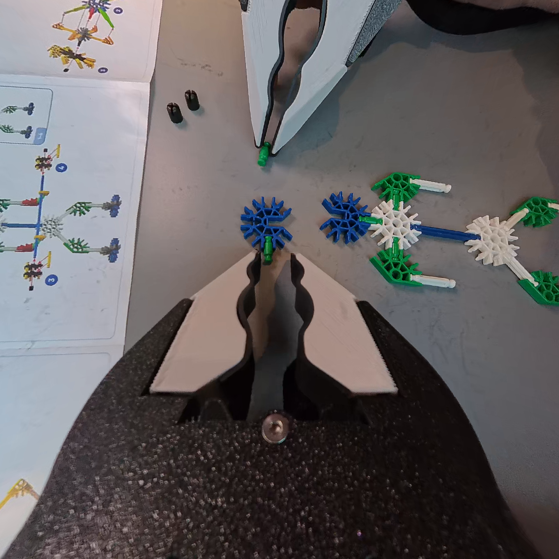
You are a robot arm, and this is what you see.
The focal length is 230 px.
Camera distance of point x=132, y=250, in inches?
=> 6.0 in
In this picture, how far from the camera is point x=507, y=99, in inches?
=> 8.4 in
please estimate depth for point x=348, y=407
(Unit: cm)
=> 6.2 cm
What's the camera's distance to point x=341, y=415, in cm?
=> 5.8 cm
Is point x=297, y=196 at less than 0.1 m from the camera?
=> No
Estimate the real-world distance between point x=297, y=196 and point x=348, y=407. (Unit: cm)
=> 14.6 cm
